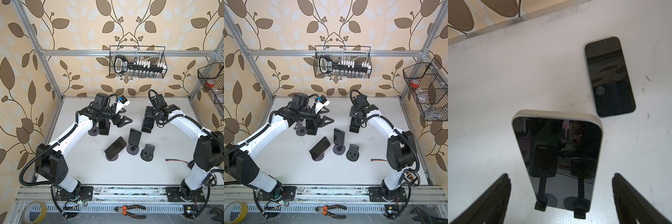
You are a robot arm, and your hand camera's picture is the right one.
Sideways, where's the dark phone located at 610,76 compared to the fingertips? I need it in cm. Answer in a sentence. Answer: The off-center distance of the dark phone located at 610,76 from the gripper centerline is 9.9 cm to the right.
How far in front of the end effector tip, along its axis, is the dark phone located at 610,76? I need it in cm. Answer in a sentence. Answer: The gripper's remaining advance to be level with the dark phone located at 610,76 is 19.0 cm.
